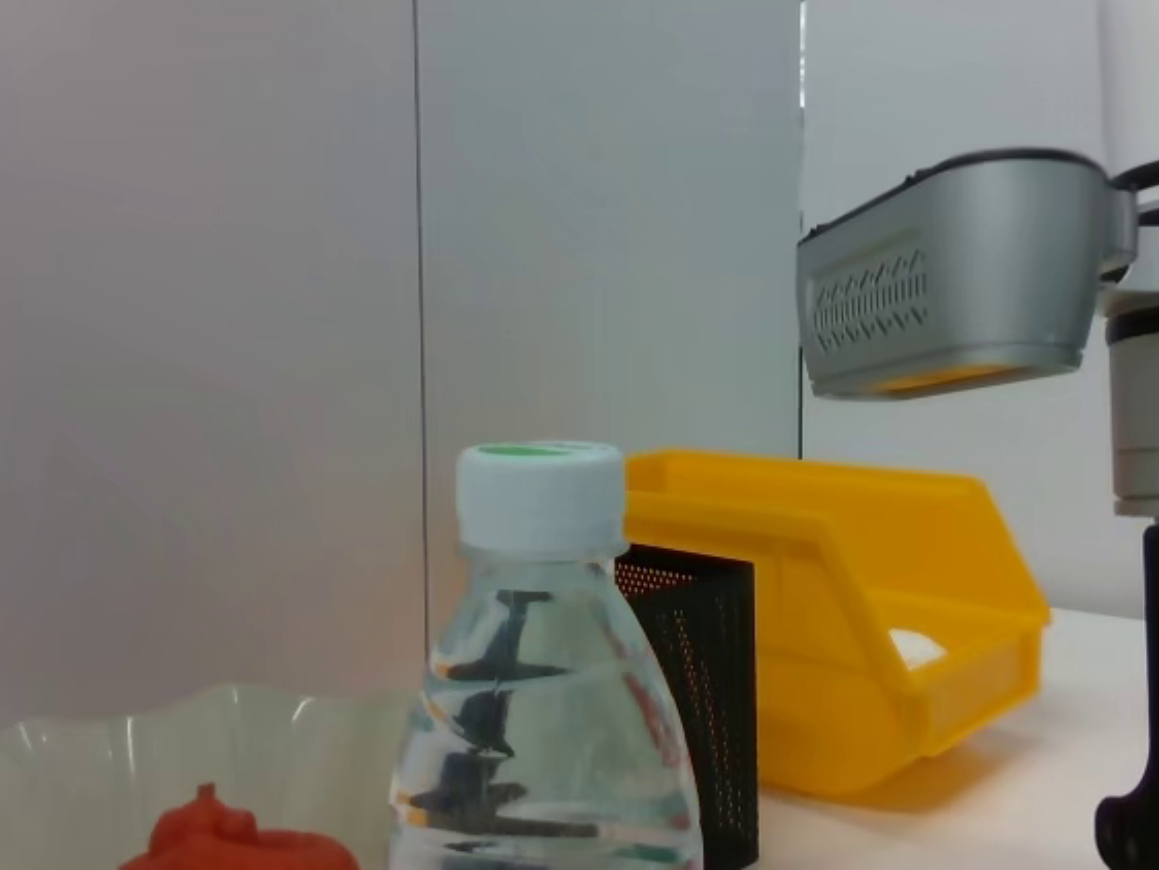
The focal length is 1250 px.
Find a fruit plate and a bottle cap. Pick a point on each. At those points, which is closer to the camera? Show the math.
Fruit plate: at (62, 792), depth ~ 44.3 cm
Bottle cap: at (543, 499), depth ~ 22.0 cm
Compare the depths: 22.0 < 44.3
Closer to the camera: bottle cap
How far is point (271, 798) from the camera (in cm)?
46.4
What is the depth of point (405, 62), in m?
0.630
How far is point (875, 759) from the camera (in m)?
0.498
